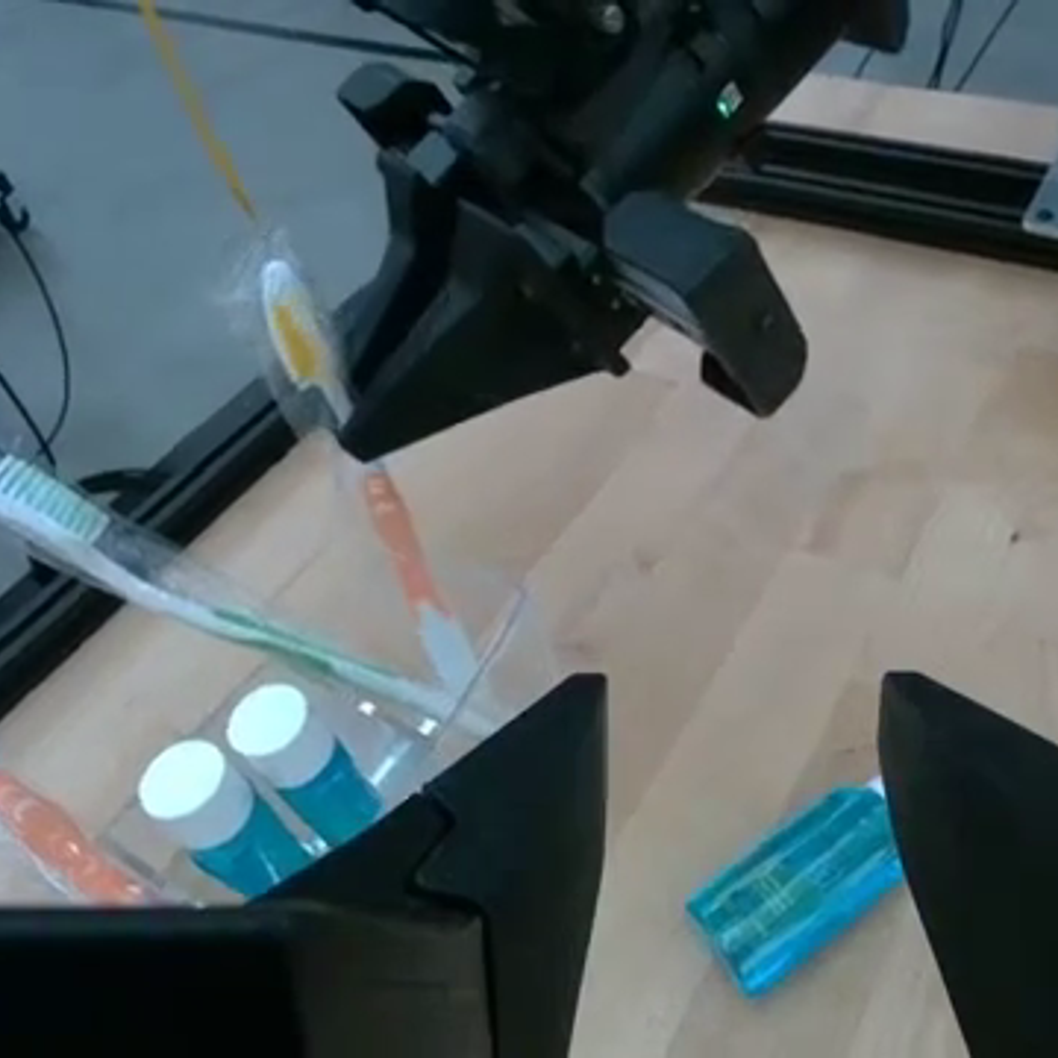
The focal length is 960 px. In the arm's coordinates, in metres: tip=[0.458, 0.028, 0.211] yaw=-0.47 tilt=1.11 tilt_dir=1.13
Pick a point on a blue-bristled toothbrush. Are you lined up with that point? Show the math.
Blue-bristled toothbrush: pixel (19, 498)
Where the gripper would land if lowered straight down: below the image
Gap right in the image: about -0.171 m
Gap up in the image: about 0.107 m
Image right, in the arm's axes = (cos(yaw), sin(yaw)) = (cos(-0.47), sin(-0.47)) = (0.892, -0.453)
Image up, in the arm's axes = (-sin(yaw), cos(yaw)) = (0.453, 0.892)
Move = gap right * image right + gap up * image up = -0.171 * (0.892, -0.453) + 0.107 * (0.453, 0.892) = (-0.104, 0.173) m
New position = tip + move = (0.458, 0.028) + (-0.104, 0.173) = (0.354, 0.201) m
Length of the move = sqrt((-0.104)^2 + 0.173^2) = 0.202 m
Lined up (within 0.02 m)? 0.202 >= 0.02, so no
